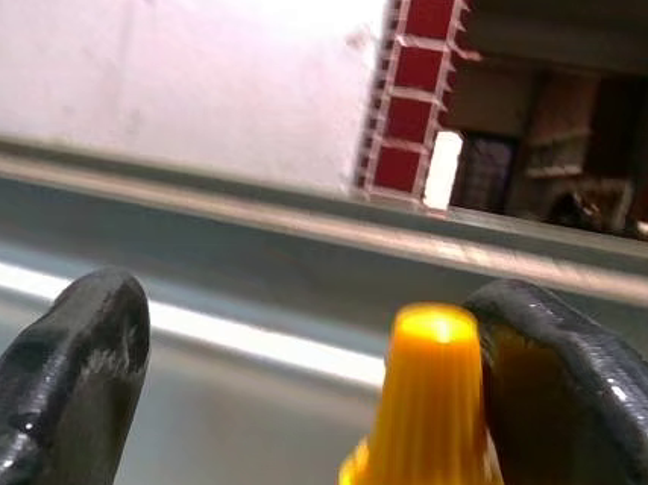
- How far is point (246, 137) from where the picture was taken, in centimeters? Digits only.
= 73.9
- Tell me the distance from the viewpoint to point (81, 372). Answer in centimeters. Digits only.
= 6.5
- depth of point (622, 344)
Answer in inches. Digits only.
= 3.0
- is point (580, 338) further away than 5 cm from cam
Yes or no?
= yes
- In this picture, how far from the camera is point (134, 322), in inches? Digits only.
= 3.5
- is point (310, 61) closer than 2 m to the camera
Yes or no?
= yes
